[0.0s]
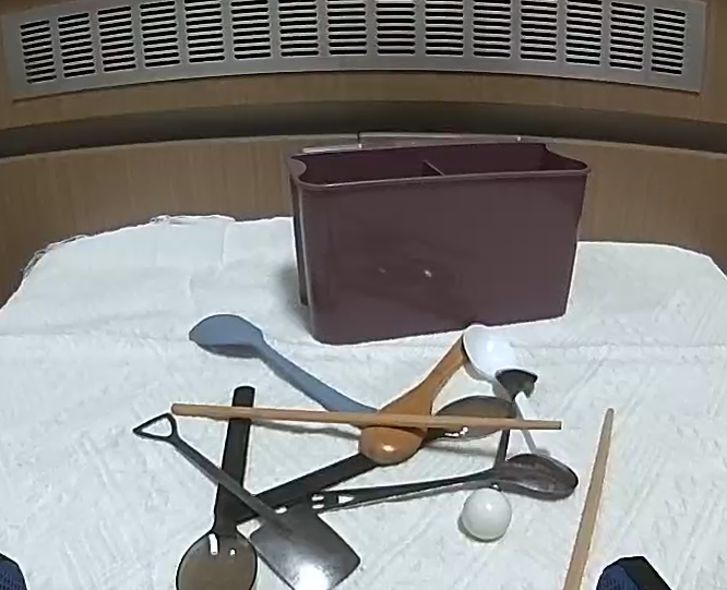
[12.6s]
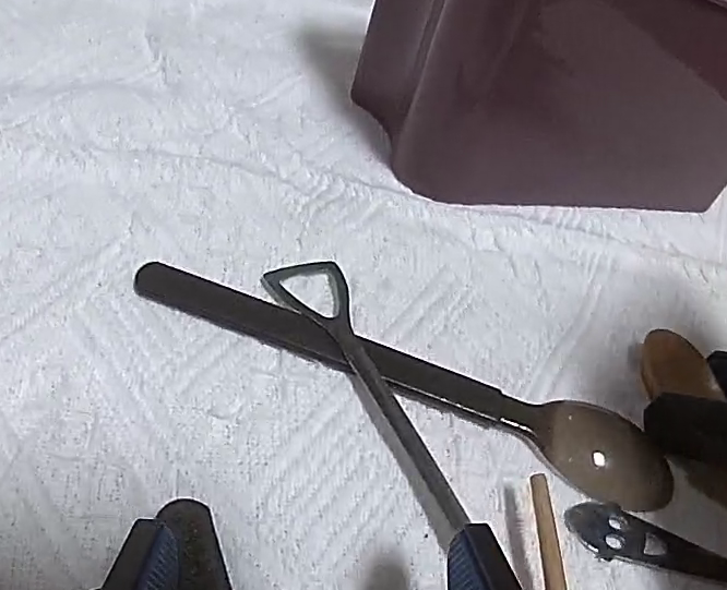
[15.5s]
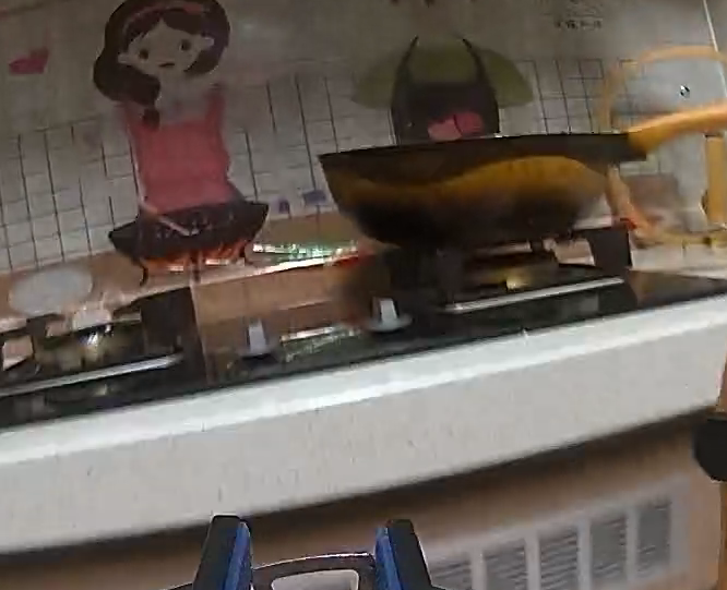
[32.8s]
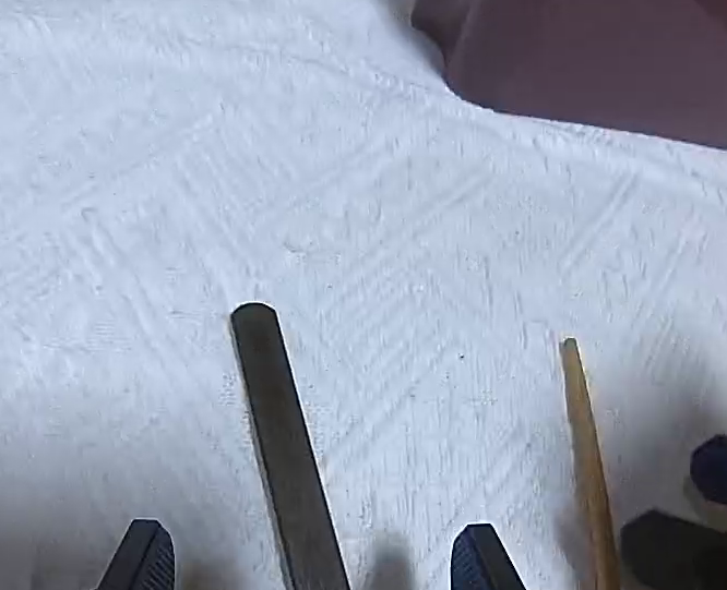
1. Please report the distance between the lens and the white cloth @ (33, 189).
18.1 centimeters.
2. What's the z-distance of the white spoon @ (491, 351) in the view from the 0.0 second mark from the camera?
39.5 centimeters.
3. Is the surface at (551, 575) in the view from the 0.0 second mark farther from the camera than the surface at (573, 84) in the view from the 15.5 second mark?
No.
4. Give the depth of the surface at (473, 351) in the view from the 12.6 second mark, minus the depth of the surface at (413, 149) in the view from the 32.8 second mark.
-4.1 centimeters.
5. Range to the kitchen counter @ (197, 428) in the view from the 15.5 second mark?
33.2 centimeters.
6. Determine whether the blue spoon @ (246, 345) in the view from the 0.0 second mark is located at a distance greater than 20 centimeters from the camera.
Yes.
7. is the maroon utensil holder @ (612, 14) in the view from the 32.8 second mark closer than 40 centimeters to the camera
Yes.
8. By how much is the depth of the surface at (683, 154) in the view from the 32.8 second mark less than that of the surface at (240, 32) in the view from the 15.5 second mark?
58.8 centimeters.
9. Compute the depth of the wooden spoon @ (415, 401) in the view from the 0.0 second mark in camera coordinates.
35.2 centimeters.
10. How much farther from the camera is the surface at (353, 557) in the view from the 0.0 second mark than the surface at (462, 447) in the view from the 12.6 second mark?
9.4 centimeters.
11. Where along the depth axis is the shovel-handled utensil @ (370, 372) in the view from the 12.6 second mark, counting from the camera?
17.6 centimeters.
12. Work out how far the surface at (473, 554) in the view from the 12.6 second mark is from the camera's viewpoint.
10.6 centimeters.
